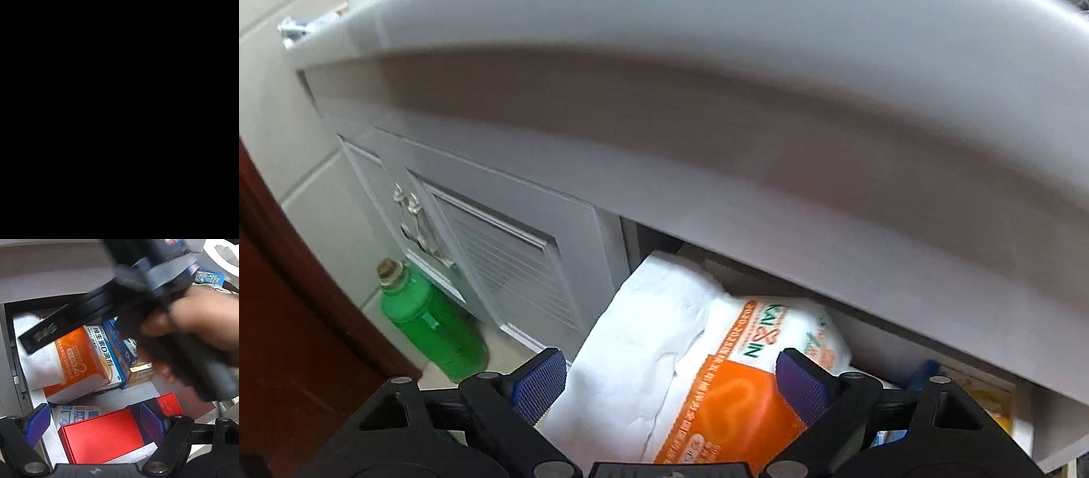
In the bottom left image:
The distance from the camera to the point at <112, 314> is 15.7 cm.
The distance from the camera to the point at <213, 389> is 16.9 cm.
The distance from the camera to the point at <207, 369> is 16.5 cm.
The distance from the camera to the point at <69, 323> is 14.7 cm.
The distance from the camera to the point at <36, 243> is 19.8 cm.
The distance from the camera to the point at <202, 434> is 8.8 cm.
